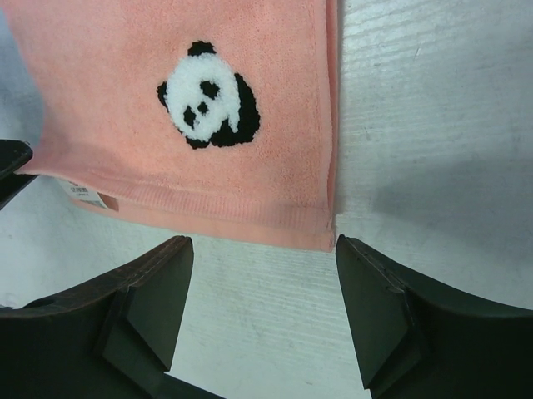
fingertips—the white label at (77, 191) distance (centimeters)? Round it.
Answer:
19
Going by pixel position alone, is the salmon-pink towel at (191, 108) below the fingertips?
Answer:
no
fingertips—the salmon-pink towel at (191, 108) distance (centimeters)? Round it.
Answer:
9
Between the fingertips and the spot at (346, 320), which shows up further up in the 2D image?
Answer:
the fingertips
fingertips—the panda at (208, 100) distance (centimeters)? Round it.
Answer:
9
